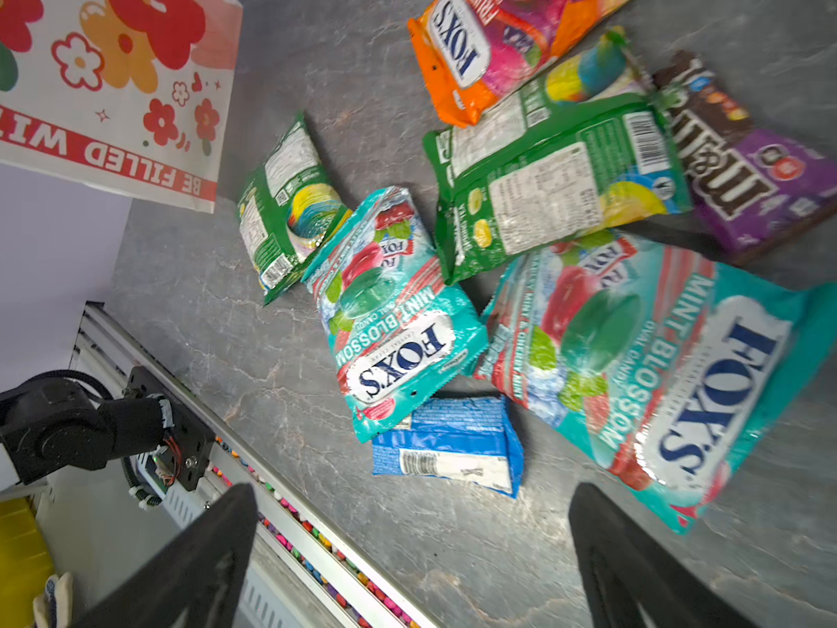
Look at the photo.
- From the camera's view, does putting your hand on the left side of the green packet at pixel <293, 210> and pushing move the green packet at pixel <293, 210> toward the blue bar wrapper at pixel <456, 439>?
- Yes.
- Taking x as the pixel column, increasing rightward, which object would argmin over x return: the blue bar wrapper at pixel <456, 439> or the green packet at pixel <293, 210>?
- The green packet.
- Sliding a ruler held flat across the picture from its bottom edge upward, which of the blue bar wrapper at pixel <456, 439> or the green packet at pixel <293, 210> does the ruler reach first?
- The blue bar wrapper.
